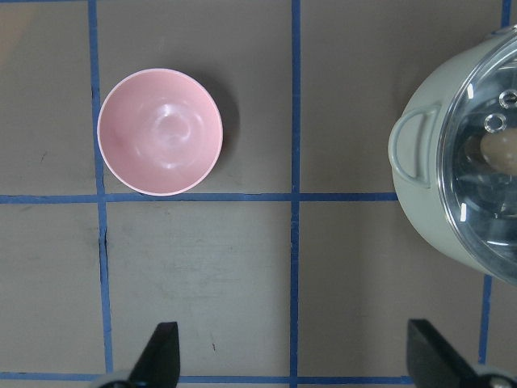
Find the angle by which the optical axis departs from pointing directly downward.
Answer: 6°
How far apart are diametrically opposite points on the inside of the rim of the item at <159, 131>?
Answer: 125 millimetres
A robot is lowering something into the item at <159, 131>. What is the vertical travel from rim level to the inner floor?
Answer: 47 millimetres
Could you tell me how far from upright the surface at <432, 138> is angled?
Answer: 10°
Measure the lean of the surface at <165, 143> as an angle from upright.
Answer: 88°
